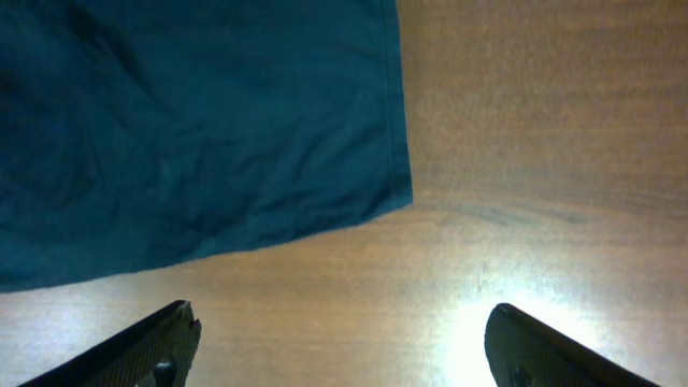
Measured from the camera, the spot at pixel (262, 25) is 255 mm away.
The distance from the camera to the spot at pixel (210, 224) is 280 mm.
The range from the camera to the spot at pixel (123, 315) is 299 mm.
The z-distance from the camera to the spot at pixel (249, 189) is 273 mm.
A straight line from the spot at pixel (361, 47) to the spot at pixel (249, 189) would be 135 mm long.
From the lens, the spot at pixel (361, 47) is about 251 mm away.
